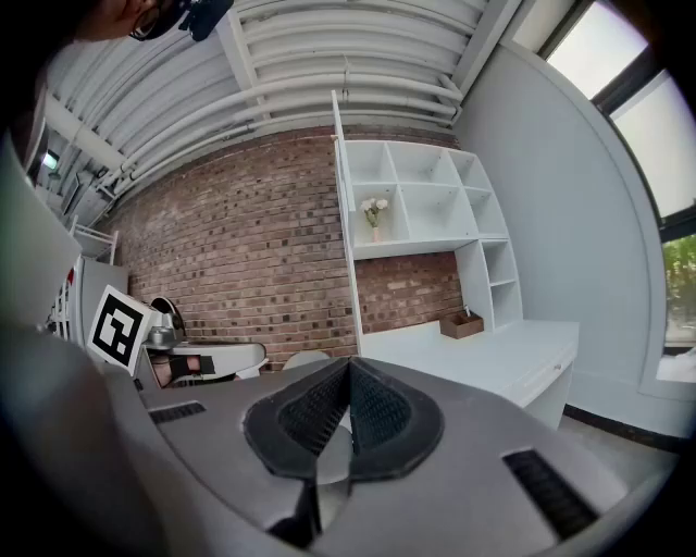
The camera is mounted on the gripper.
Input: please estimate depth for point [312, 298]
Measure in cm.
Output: Close to 95.7 cm.
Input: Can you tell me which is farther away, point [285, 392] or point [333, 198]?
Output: Point [333, 198].
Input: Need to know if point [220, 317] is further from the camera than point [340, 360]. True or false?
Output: true
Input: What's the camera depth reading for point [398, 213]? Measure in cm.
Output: Close to 72.7 cm.
